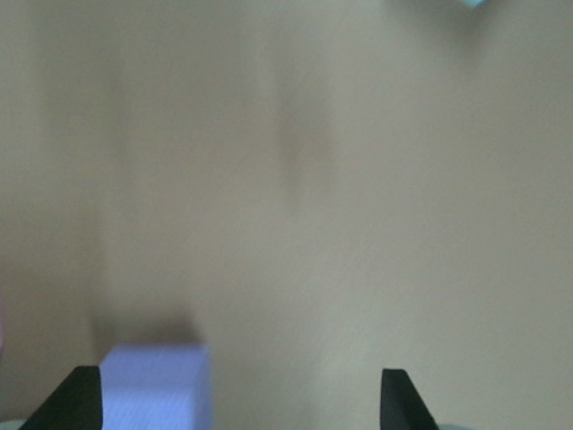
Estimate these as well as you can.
sensor-to-spot at (421, 47) distance:
27.3 cm
the spot at (389, 358) to the spot at (71, 132) straight line:
23.8 cm
estimated depth of the spot at (71, 132):
27.5 cm
Distance (the spot at (211, 414), the spot at (514, 227)):
22.1 cm
